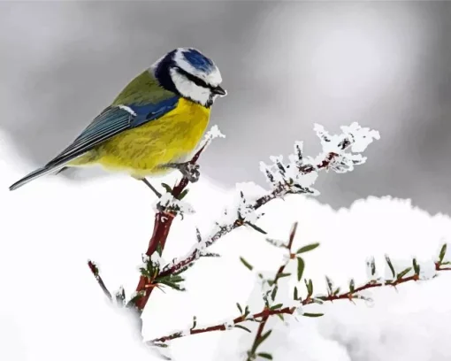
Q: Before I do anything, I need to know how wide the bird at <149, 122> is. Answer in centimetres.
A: Around 5.4 cm across.
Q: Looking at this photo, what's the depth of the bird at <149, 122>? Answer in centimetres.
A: Roughly 46.5 cm from the viewpoint.
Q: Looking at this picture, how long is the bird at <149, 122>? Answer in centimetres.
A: 11.3 cm or so.
